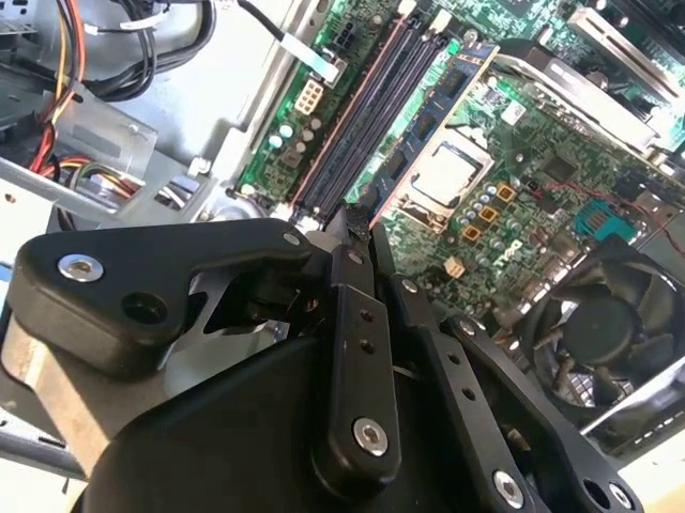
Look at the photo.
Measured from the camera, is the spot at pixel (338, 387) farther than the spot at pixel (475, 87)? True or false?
False.
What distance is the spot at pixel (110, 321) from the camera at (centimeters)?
6.3 cm.
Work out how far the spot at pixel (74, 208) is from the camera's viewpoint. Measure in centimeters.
20.0 cm.
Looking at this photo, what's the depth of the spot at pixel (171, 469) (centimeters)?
5.2 cm.
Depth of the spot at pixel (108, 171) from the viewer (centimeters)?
25.7 cm.
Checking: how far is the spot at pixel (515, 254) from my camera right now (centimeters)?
33.0 cm.
